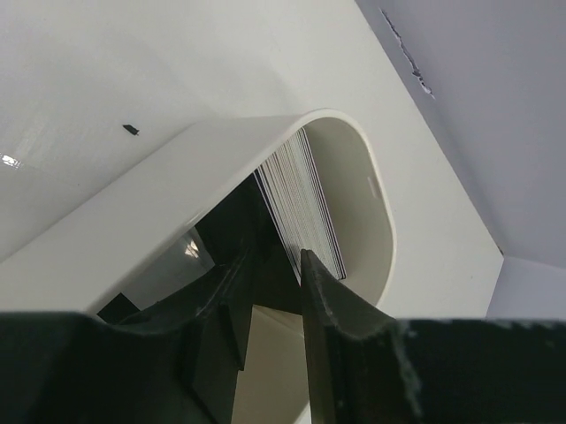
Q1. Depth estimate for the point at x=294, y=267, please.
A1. about 15.0 cm

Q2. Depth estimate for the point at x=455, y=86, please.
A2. about 30.6 cm

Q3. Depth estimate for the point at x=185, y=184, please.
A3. about 11.4 cm

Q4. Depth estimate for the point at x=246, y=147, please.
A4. about 11.4 cm

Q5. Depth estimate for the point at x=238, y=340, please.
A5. about 11.0 cm

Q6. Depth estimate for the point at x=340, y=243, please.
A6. about 17.6 cm

